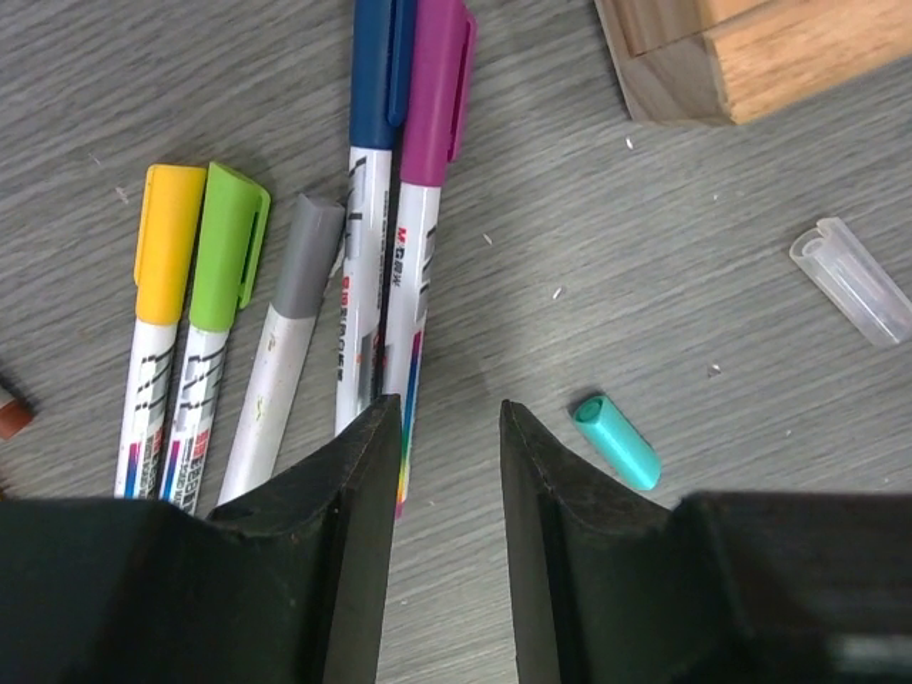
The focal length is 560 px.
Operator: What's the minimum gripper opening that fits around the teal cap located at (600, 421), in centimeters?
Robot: ~1.2 cm.
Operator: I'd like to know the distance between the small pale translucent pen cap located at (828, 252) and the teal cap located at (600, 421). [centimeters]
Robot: ~7.5 cm.
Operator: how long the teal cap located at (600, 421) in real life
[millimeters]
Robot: ~32 mm.
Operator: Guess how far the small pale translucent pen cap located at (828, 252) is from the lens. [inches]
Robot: ~5.8 in.
